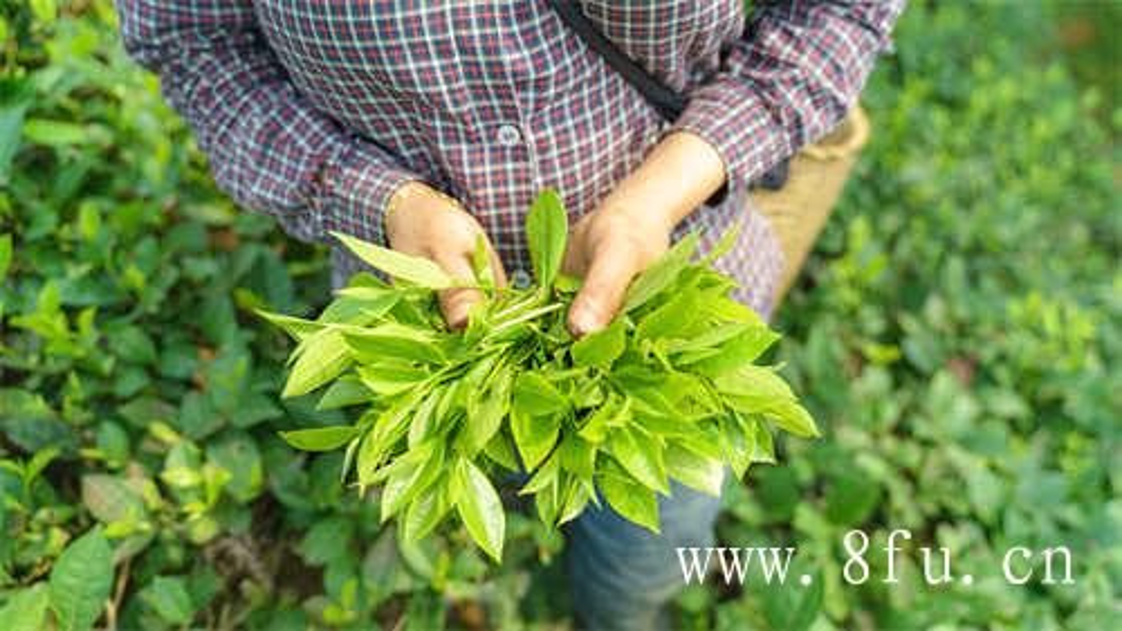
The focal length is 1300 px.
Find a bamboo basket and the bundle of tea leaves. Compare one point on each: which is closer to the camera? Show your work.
Bamboo basket: at (811, 191), depth ≈ 119.3 cm
Bundle of tea leaves: at (539, 389), depth ≈ 72.2 cm
Depths: 72.2 < 119.3
Closer to the camera: bundle of tea leaves
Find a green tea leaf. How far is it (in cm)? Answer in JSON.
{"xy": [398, 263], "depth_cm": 75.5}
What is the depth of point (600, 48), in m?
0.863
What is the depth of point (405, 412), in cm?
73.0
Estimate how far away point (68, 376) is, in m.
1.080
